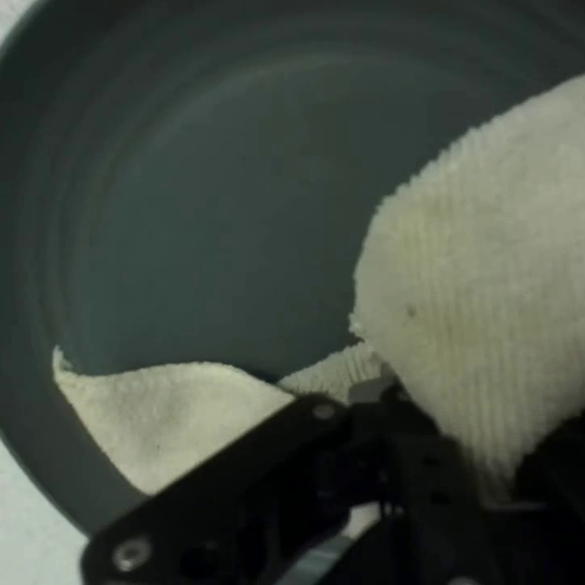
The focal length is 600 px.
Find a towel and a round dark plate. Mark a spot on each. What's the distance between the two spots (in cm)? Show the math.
Towel: pixel (554, 244), depth ~ 11.8 cm
Round dark plate: pixel (197, 132), depth ~ 19.1 cm
Difference in the image plane ~ 9.5 cm
Depth difference = 19.1 - 11.8 = 7.3 cm
Straight-line distance = sqrt(difference in the image plane**2 + depth difference**2) = sqrt(9.5**2 + 7.3**2) = 12.0 cm
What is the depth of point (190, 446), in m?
0.231
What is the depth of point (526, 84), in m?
0.168
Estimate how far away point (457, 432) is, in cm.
11.6
